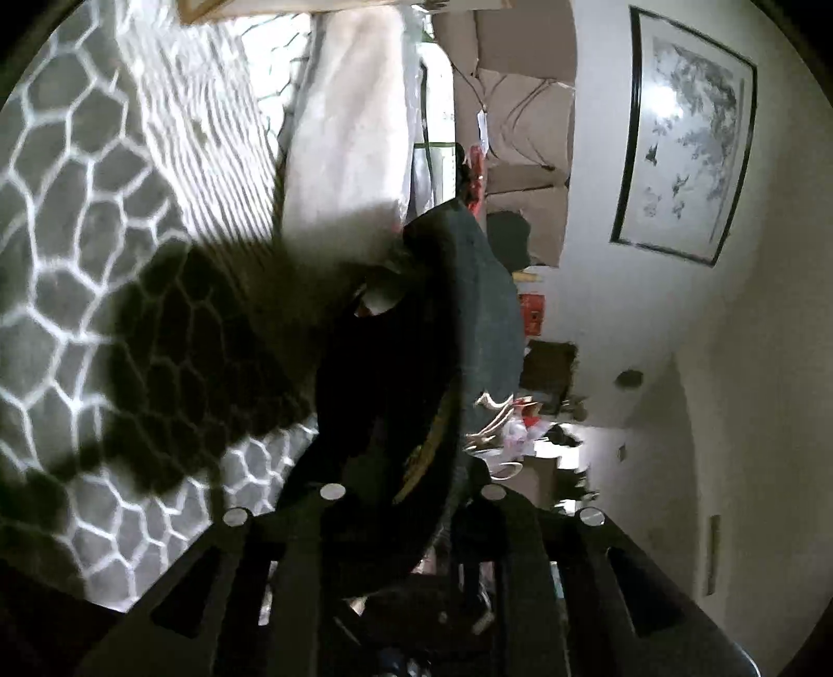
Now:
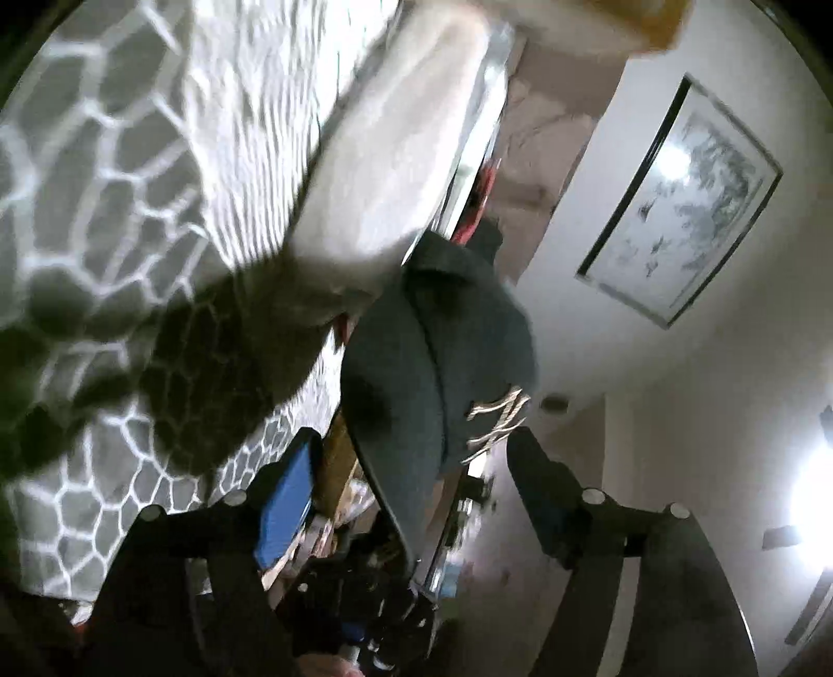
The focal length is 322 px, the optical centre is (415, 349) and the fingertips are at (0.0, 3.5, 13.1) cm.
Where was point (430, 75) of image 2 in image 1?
[357, 63]
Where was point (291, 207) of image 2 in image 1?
[271, 210]
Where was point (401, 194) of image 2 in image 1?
[366, 170]
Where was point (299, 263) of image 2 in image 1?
[295, 260]
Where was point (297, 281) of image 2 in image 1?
[295, 278]
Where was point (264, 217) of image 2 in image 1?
[245, 221]
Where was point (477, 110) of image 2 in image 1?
[423, 85]
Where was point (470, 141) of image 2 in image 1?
[426, 117]
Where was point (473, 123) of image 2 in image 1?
[424, 97]
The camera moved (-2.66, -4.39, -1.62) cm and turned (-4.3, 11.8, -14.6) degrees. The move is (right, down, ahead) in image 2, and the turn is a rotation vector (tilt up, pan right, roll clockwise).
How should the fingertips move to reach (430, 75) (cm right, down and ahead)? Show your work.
Match in image 1: (357, 63)
Lens distortion: too large to triangulate
Estimated depth ≈ 15.5 cm
Right of the camera ≈ 1.0 cm
Down from the camera ≈ -18.2 cm
From the fingertips = (right, down, depth) - fingertips = (1.0, -18.2, 15.5) - (0.0, 3.5, 13.1) = (1.0, -21.7, 2.4) cm
Between the fingers? no
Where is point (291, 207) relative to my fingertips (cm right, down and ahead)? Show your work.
Match in image 1: (271, 210)
Lens distortion: too large to triangulate
Estimated depth ≈ 17.1 cm
Right of the camera ≈ -7.5 cm
Down from the camera ≈ -8.6 cm
From the fingertips = (right, down, depth) - fingertips = (-7.5, -8.6, 17.1) - (0.0, 3.5, 13.1) = (-7.5, -12.1, 4.0) cm
Between the fingers? no
